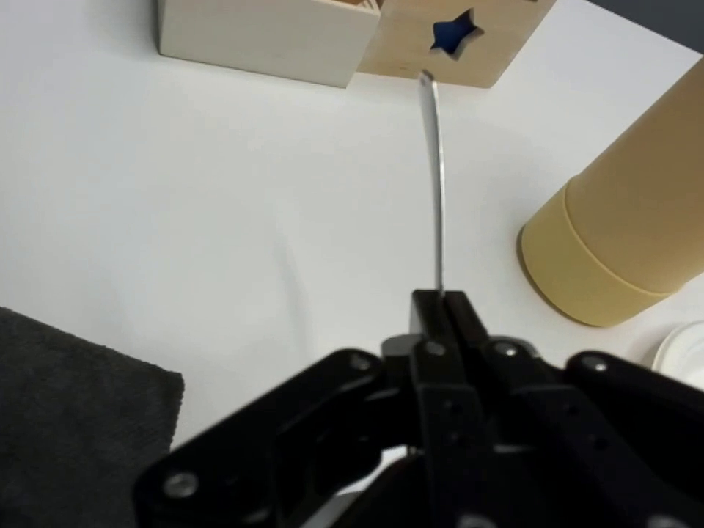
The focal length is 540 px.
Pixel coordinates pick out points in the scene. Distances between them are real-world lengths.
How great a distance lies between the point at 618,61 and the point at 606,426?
63.9cm

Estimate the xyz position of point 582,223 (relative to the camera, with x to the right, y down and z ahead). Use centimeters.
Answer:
(13.7, -2.4, 32.3)

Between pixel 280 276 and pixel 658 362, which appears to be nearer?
pixel 280 276

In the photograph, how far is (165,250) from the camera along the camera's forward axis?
10.57 inches

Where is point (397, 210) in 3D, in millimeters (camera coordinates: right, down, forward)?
(29, -34, 349)

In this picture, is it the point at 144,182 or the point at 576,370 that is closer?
the point at 576,370

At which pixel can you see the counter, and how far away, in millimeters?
[217, 183], 304 millimeters

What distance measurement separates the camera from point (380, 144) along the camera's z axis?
378mm

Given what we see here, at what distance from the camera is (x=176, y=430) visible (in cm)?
22.5

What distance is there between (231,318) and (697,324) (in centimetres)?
31.2

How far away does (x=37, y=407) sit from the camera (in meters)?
0.17

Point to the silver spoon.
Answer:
(438, 191)

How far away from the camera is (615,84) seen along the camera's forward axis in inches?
22.98

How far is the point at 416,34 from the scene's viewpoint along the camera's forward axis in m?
0.40

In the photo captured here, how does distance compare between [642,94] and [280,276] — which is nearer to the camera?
[280,276]

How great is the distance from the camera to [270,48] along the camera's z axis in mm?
353

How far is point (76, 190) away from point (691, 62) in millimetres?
764

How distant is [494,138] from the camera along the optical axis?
0.44m
